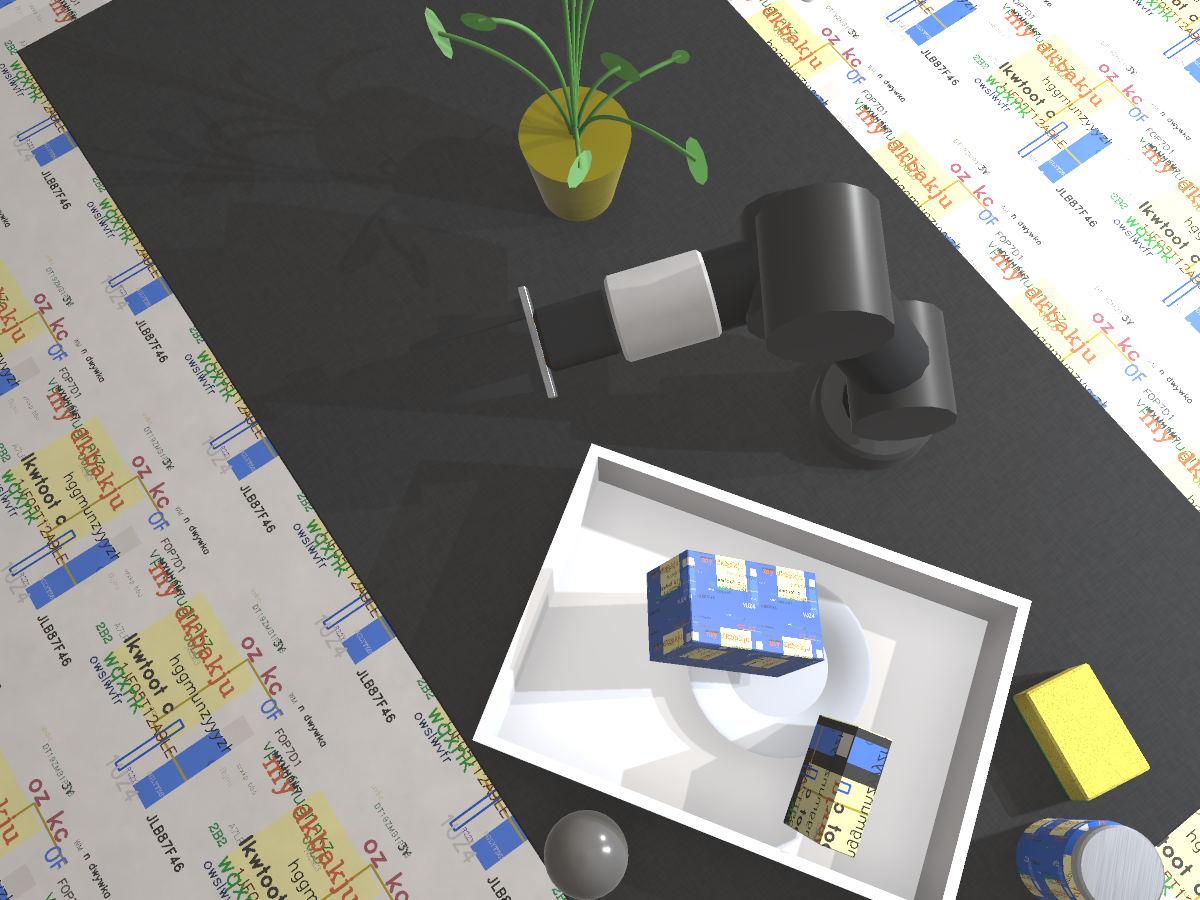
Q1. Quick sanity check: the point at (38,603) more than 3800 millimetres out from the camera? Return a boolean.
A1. false

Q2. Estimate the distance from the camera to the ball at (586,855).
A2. 807 millimetres

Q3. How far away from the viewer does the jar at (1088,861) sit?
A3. 754 millimetres

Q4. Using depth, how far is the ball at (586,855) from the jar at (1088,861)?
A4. 361 millimetres

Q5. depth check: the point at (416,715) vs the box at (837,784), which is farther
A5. the point at (416,715)

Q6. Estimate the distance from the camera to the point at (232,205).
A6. 1062 millimetres

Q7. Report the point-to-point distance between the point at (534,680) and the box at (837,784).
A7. 266 millimetres

